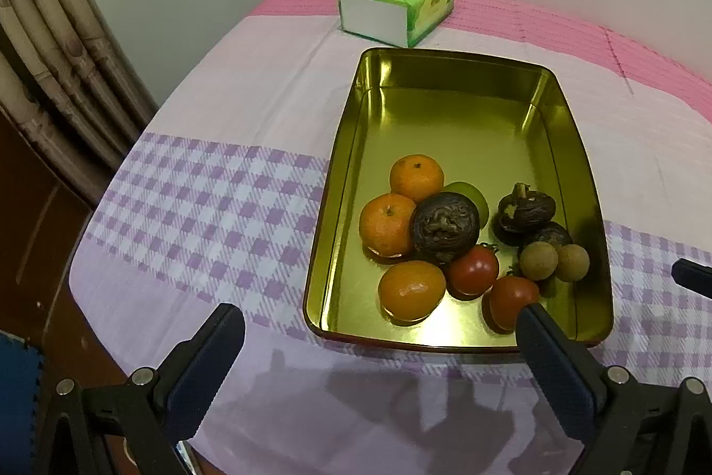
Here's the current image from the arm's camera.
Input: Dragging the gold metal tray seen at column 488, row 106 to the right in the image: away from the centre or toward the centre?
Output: Away from the centre.
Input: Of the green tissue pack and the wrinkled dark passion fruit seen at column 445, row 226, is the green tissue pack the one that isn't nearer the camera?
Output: Yes.
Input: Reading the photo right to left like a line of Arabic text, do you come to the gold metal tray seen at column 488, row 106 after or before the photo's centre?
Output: Before.
